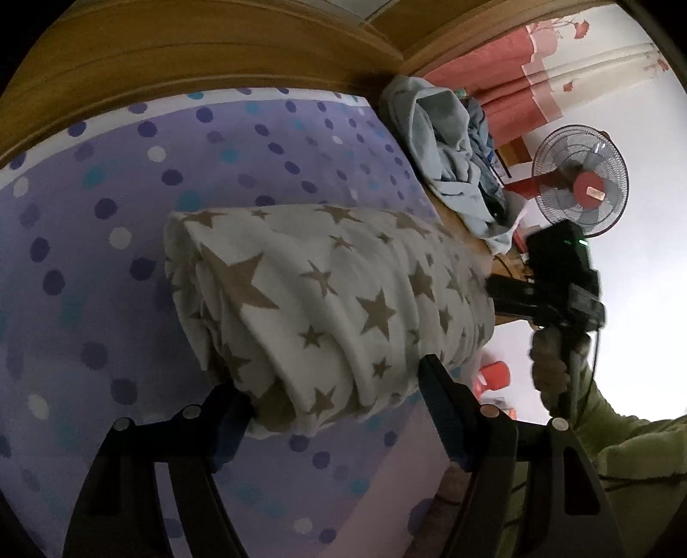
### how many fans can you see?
there's just one fan.

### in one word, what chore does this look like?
folding

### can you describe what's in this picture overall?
a gripper's dark jaws are at the bottom of the view, by a bundled white cloth with tan stars on a purple polka dot sheet. there's a wooden frame along the top, a heap of grey-blue fabric nearby and a fan against a white wall. on the right, a person in a green sleeve is holding another black device.

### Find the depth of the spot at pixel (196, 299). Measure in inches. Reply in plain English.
The estimated depth of the spot at pixel (196, 299) from the camera is 3.7 in.

